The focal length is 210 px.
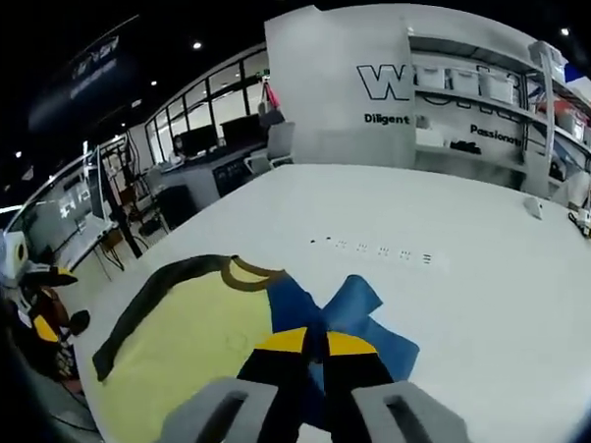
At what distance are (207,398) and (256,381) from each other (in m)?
0.020

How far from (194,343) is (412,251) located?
22.4 centimetres

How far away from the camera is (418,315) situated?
0.469 feet

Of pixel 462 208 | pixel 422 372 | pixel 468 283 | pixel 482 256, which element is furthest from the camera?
pixel 462 208

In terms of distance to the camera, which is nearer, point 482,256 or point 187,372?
point 187,372

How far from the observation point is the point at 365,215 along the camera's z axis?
23.3 centimetres

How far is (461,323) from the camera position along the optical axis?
13.0 cm

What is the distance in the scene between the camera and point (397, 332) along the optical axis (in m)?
0.135

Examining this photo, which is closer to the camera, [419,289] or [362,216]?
[419,289]

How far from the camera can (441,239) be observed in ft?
0.672

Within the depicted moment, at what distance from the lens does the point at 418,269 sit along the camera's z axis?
177 mm

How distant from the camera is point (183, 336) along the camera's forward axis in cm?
13.3

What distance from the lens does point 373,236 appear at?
0.686 ft

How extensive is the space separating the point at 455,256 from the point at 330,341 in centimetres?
19.4

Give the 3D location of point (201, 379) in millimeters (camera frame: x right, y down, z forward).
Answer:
(-72, 114, 108)

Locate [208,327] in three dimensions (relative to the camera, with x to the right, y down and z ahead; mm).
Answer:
(-72, 84, 141)

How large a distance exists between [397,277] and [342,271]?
5.4 centimetres

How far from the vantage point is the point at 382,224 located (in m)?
0.222

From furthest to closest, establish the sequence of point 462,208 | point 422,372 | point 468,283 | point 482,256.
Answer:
point 462,208, point 482,256, point 468,283, point 422,372

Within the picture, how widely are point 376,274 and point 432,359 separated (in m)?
0.096

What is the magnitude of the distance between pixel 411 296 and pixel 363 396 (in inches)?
5.51

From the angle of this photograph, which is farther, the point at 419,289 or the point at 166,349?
the point at 419,289

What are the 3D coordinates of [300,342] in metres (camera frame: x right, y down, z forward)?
(0.002, 0.058, 0.087)
